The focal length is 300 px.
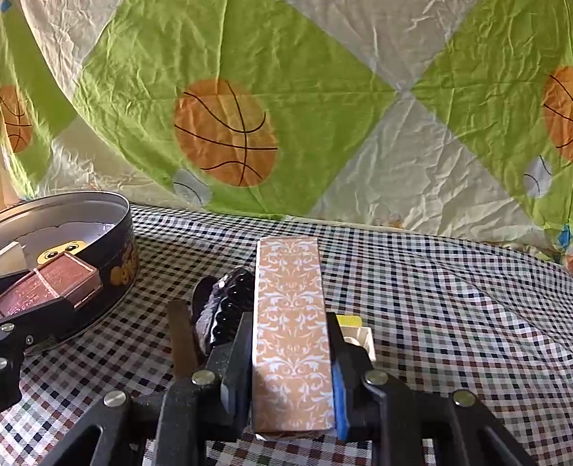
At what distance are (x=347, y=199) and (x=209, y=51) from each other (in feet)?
0.96

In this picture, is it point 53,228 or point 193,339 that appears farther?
point 53,228

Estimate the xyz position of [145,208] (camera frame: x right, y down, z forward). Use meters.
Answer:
(-0.242, -0.043, 0.465)

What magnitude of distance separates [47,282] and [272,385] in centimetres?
15.4

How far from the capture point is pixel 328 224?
1.462 ft

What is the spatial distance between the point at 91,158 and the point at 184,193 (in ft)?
0.68

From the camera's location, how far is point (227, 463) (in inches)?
5.01

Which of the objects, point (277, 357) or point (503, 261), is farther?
point (503, 261)

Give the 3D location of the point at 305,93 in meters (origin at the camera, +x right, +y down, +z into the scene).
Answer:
(0.025, -0.183, 0.356)

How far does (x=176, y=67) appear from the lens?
0.35 metres

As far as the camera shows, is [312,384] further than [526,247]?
No

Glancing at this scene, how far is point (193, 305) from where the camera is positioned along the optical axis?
0.22 metres

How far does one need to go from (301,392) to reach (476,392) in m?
0.19

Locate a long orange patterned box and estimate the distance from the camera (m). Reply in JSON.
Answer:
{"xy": [290, 322], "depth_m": 0.096}

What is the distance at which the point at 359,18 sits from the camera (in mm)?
301

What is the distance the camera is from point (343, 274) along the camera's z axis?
0.33 metres

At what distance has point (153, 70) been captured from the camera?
1.166ft

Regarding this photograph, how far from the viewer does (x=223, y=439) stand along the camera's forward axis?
2.55 inches
